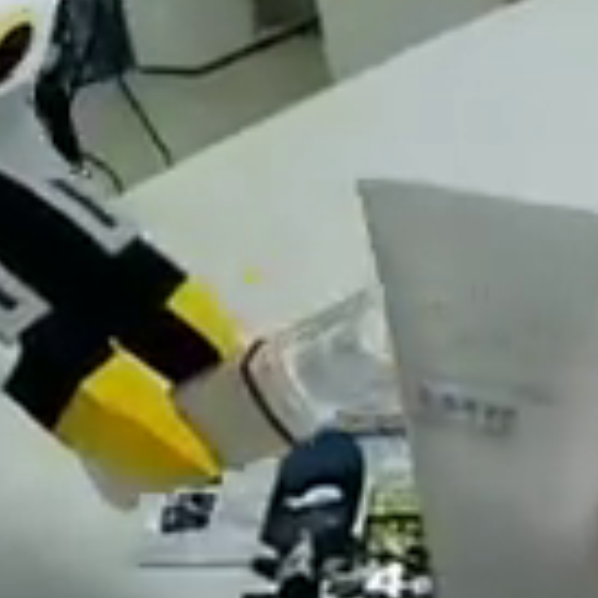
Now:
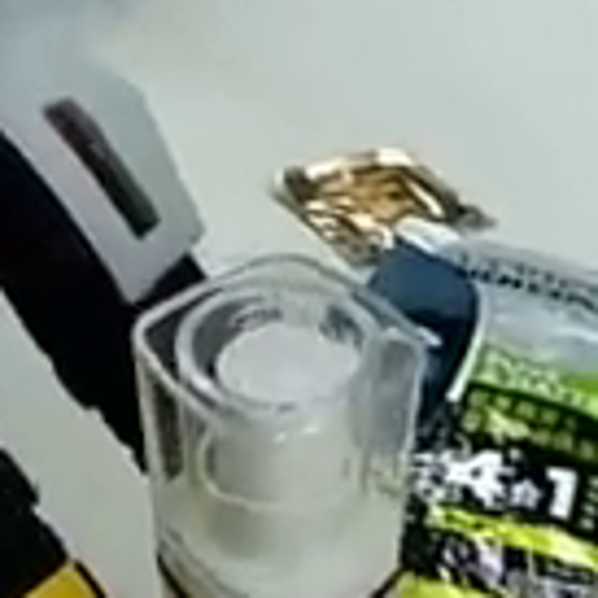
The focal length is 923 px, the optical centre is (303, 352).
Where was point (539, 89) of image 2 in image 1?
hidden
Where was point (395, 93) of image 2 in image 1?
[270, 294]
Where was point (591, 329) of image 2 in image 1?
hidden
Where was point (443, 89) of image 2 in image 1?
[308, 279]
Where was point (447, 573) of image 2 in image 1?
out of view
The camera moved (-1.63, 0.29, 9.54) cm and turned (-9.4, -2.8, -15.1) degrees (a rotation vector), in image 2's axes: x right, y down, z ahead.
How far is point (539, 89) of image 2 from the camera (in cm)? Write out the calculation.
In image 1: hidden, so can't triangulate
Estimated depth: about 43.3 cm
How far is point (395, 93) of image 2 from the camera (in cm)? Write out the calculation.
In image 1: (270, 294)
Lens distortion: too large to triangulate
Estimated depth: about 42.6 cm
